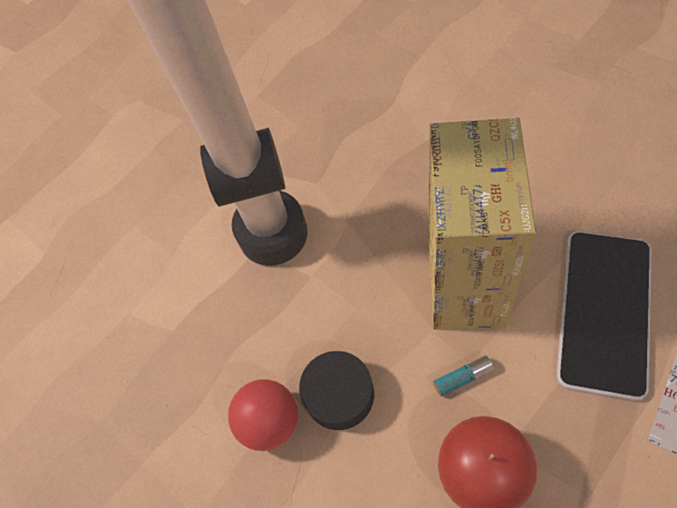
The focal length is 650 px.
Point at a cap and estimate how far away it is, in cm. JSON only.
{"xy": [337, 390], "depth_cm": 53.2}
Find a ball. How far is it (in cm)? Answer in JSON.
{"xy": [262, 415], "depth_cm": 50.2}
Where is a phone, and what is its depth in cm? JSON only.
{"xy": [606, 317], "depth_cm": 55.3}
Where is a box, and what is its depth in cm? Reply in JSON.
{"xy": [477, 221], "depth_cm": 42.2}
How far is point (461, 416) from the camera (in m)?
0.538
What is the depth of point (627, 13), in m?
0.709
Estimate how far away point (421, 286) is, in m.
0.594
